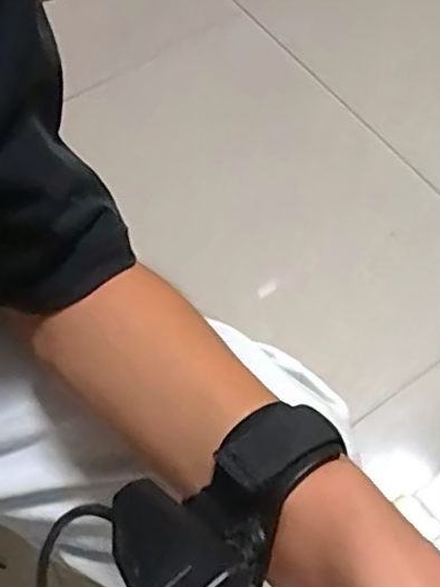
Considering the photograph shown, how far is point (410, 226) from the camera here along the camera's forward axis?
94.7 centimetres

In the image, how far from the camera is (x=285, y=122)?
106.2 centimetres

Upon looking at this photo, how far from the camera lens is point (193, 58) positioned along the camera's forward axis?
3.736 feet

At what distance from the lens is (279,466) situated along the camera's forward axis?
24.7 cm

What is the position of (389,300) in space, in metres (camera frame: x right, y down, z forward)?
(0.246, 0.010, 1.012)

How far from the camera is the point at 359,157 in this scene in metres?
0.980

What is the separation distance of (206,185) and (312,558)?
988mm

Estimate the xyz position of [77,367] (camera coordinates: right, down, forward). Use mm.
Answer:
(-66, 34, 337)

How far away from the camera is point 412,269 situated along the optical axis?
3.173 feet

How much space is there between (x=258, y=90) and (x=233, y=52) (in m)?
0.074

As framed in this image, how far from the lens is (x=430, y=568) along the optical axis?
0.710ft

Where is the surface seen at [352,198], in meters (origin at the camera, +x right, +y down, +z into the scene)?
(0.193, -0.138, 1.009)

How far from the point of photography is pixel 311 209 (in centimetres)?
107.5

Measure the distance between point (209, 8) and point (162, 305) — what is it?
0.901m

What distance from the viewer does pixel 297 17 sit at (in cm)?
105.6

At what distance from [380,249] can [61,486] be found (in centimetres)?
70.0

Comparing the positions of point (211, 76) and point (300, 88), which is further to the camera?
point (211, 76)

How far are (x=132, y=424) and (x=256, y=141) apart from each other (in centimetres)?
85.5

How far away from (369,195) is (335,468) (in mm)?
782

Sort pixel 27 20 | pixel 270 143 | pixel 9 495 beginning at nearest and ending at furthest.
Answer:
pixel 27 20 < pixel 9 495 < pixel 270 143

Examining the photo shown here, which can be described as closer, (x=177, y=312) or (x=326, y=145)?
(x=177, y=312)

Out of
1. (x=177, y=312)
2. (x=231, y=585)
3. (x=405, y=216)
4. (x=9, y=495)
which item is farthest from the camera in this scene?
(x=405, y=216)

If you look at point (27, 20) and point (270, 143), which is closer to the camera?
point (27, 20)
